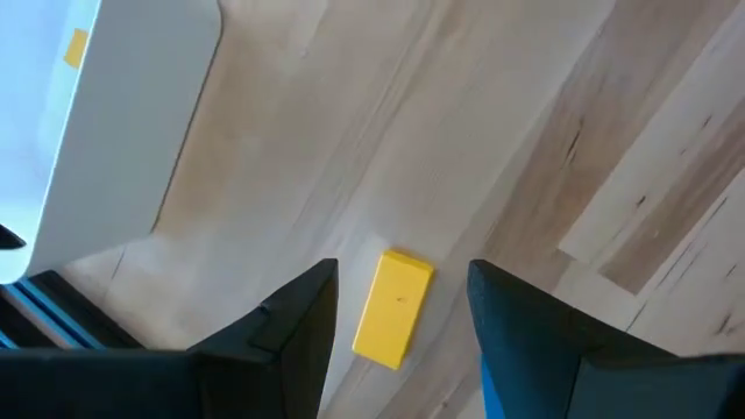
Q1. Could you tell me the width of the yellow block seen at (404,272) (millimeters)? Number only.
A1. 29

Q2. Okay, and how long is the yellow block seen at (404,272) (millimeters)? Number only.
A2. 63

